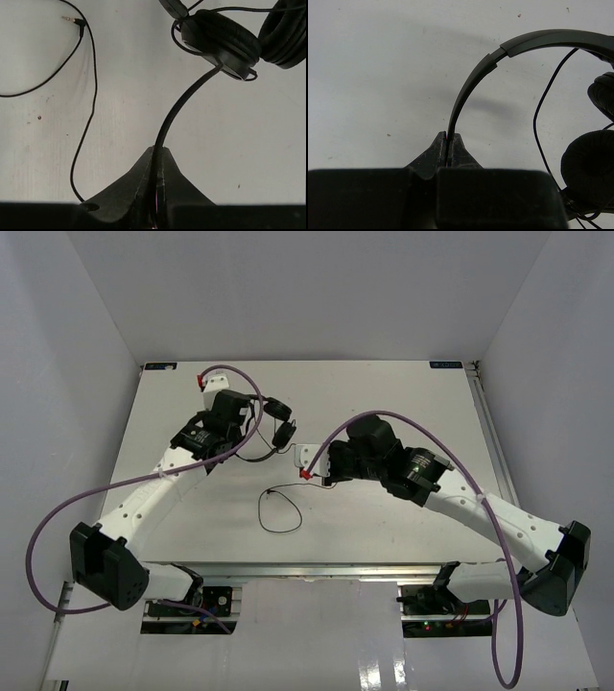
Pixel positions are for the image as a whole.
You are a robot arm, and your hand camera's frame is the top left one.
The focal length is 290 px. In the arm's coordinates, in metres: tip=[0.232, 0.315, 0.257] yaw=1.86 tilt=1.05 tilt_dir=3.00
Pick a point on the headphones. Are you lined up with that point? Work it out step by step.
Headphones: at (229, 41)
Where the gripper would land if it went straight down: (45, 137)
Gap right in the image ~ 0.091 m
Gap up in the image ~ 0.082 m
Image right, in the arm's axes = (cos(yaw), sin(yaw)) = (cos(1.86), sin(1.86)) = (-0.285, 0.958)
Image up, in the arm's axes = (-sin(yaw), cos(yaw)) = (-0.958, -0.285)
Move = gap right * image right + gap up * image up = 0.091 * (-0.285, 0.958) + 0.082 * (-0.958, -0.285) = (-0.104, 0.064) m
New position = tip + move = (0.232, 0.315) + (-0.104, 0.064) = (0.128, 0.379) m
Length of the move = sqrt((-0.104)**2 + 0.064**2) = 0.122 m
Lined up (within 0.02 m)? 0.122 >= 0.02, so no
